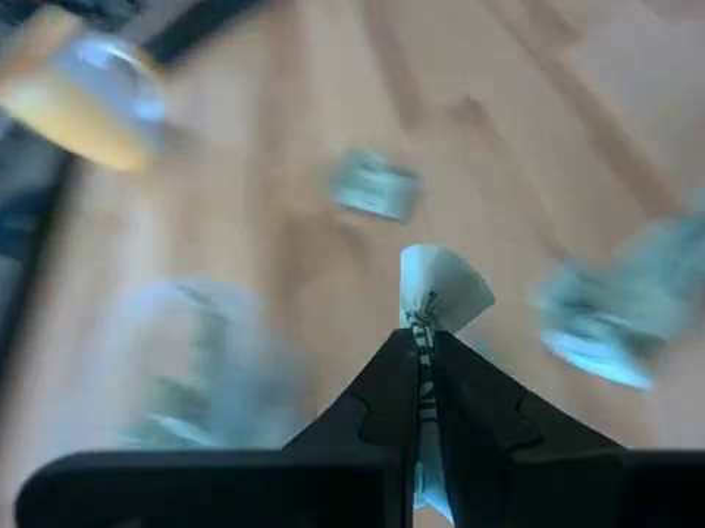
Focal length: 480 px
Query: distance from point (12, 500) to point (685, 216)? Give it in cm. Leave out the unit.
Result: 36.0
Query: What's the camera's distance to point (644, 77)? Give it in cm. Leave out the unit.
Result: 19.7
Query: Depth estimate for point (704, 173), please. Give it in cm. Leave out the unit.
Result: 16.4
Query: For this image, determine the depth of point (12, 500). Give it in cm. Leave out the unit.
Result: 27.5
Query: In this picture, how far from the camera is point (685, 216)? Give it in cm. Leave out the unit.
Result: 15.5
